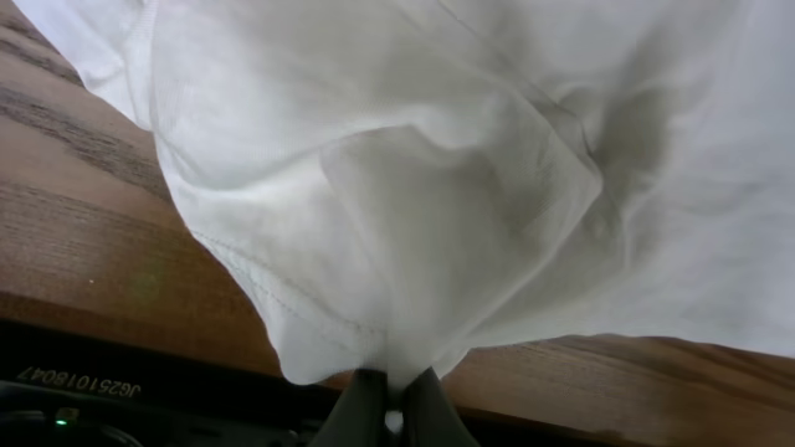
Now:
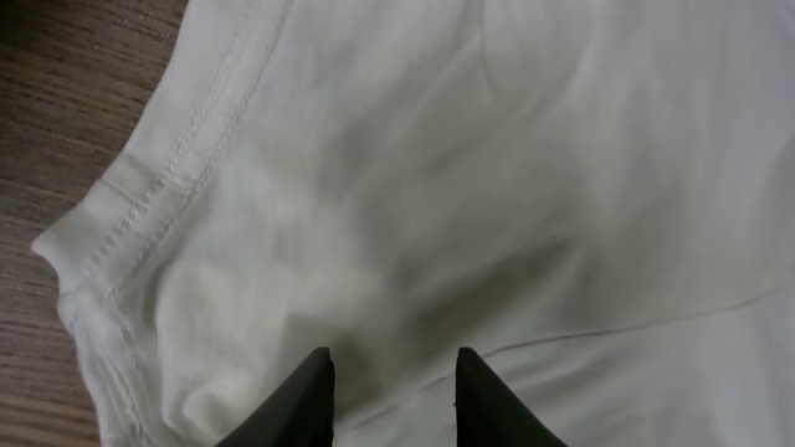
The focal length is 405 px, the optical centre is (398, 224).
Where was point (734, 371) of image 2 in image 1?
out of view
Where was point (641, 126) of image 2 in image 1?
out of view
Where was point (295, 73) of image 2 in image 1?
out of view
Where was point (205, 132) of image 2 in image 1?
out of view
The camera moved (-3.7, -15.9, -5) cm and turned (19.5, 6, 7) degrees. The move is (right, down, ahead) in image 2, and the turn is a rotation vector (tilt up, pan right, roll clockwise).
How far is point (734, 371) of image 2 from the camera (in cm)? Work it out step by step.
Match in image 1: out of view, so can't triangulate
Depth ≈ 17.1 cm
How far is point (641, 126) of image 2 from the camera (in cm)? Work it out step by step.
Match in image 1: out of view, so can't triangulate
Depth ≈ 12.6 cm
